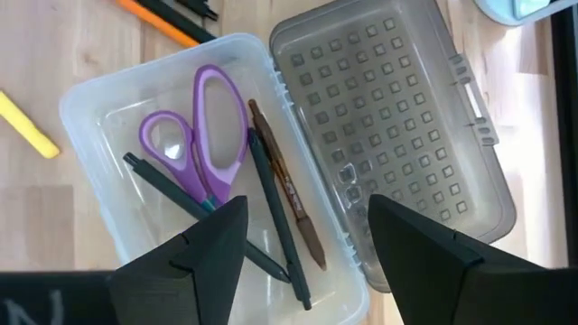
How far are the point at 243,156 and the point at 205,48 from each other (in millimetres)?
79

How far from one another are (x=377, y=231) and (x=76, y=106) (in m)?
0.210

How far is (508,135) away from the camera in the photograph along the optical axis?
0.959 ft

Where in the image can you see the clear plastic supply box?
(99, 99)

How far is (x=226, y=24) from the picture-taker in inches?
9.03

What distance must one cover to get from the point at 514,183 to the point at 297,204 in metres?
0.227

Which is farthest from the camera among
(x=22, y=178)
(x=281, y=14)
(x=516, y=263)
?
(x=281, y=14)

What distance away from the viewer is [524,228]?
0.957 feet

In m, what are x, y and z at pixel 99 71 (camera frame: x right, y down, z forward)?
(-0.133, -0.064, 0.207)

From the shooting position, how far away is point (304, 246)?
236 millimetres

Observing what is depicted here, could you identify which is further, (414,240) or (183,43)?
(183,43)

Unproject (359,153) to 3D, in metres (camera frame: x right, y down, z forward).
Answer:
(0.060, -0.008, 0.248)

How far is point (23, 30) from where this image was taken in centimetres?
19.7

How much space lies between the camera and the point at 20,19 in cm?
19.6

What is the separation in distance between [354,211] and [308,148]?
6.5 centimetres

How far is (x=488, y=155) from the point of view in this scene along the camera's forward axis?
0.827 feet

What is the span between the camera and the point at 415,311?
79 millimetres

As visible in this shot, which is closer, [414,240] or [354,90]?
[414,240]
